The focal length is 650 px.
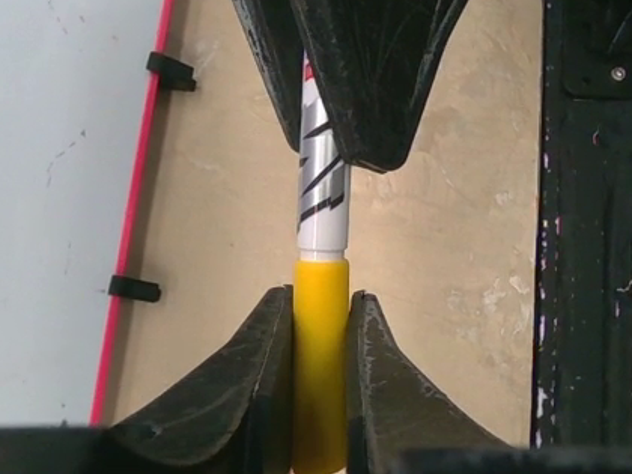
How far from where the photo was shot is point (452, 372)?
42.2cm

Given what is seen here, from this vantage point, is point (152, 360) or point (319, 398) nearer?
point (319, 398)

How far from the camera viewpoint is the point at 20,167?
40.4 centimetres

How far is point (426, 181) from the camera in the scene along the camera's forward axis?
0.441 metres

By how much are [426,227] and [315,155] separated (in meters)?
0.326

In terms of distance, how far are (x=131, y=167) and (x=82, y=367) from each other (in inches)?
5.11

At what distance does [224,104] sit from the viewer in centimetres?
46.4

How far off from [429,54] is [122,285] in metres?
0.340

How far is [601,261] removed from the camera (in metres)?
0.414

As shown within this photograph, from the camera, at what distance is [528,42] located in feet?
1.461

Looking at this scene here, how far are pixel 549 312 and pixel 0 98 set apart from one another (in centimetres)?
37.0

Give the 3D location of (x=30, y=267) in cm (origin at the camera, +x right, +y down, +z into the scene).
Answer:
(-17.2, 1.8, 40.5)

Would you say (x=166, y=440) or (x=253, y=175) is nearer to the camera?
(x=166, y=440)

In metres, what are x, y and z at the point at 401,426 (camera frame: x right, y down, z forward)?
(0.010, 0.023, 0.079)

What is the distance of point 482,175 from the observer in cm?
43.6

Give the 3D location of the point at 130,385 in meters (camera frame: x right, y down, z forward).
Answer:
(-0.123, 0.098, 0.444)

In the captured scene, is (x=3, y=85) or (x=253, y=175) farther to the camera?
(x=253, y=175)

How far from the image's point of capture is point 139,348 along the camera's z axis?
44.7 cm

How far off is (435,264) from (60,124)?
25.8cm

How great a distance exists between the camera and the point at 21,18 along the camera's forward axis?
0.406 metres

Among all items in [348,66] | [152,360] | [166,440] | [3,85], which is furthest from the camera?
[152,360]

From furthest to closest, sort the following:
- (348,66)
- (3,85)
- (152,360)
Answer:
(152,360)
(3,85)
(348,66)
